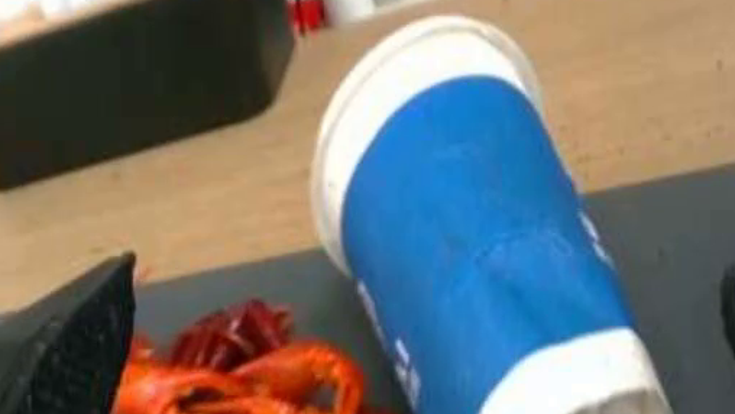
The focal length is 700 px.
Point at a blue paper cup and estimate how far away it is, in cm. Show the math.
Location: (488, 290)
Opposite edges: (375, 331), (597, 237)
Apparent size = √((597 - 375)² + (331 - 237)²) = 241 px
Real size ≈ 7.1 cm
Distance from the camera = focal length × real size / apparent size = 700 × 7.1 / 241 = 20.6 cm
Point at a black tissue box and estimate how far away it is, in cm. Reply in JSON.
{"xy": [117, 62], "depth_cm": 46.8}
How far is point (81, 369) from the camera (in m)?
0.099
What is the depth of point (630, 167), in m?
0.316
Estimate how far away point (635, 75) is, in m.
0.369
